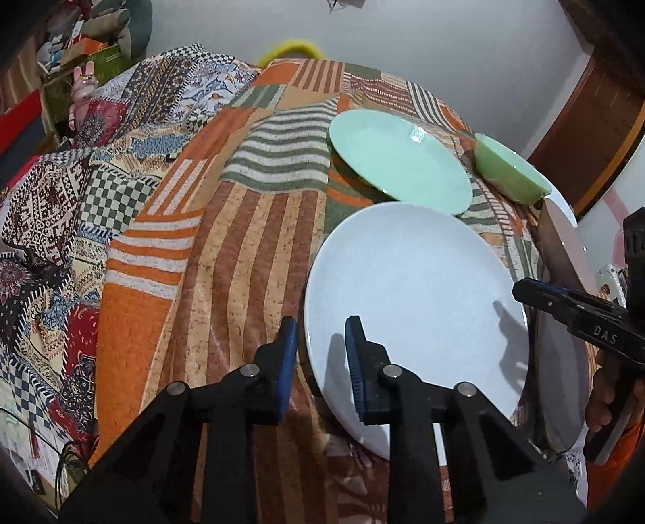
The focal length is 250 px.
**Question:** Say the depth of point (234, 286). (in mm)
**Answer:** 130mm

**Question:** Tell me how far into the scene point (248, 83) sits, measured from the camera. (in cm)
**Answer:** 51.0cm

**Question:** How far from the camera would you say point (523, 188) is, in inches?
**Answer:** 9.1in

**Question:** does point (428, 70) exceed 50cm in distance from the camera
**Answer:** yes

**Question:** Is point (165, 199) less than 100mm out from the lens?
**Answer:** no

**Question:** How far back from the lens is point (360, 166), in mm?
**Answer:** 220mm

